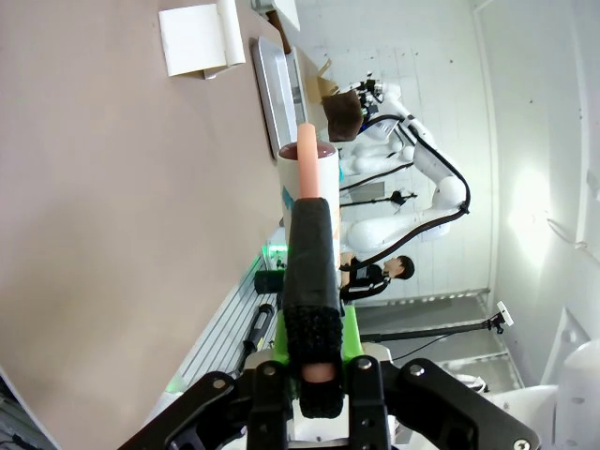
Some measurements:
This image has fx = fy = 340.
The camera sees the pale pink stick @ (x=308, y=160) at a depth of 0.184 m.
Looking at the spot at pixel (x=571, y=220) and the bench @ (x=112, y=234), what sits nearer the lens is the bench @ (x=112, y=234).
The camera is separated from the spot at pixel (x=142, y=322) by 0.329 m.
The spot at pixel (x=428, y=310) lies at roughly 4.575 m from the camera.
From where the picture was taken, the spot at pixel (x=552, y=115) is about 2.259 m away.
